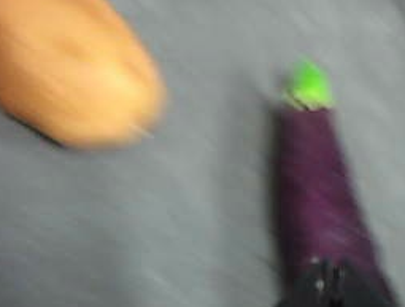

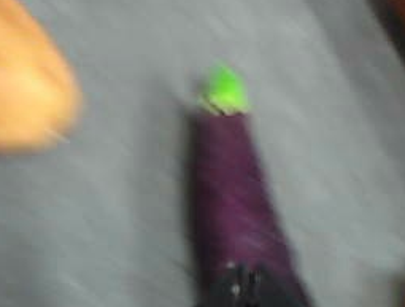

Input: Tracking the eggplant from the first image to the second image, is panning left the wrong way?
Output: no
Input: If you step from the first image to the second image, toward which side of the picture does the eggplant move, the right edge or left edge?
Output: left edge
